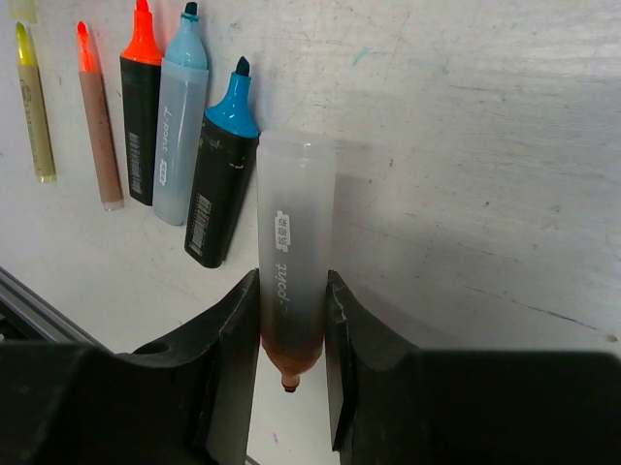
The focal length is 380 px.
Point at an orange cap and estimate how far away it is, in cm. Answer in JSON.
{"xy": [143, 50], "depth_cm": 17.4}
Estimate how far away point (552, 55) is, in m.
0.10
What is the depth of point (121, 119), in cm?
21.9
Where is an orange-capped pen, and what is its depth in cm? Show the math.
Position in the image: (98, 120)
Edges: (81, 21), (113, 209)
Size in the image = √((113 − 81)² + (209 − 21)²) = 191 px
Physical size ≈ 10.6 cm
Distance from the camera = focal length × physical size ÷ size in the image = 380 × 10.6 ÷ 191 = 21.1 cm
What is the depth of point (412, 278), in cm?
14.1
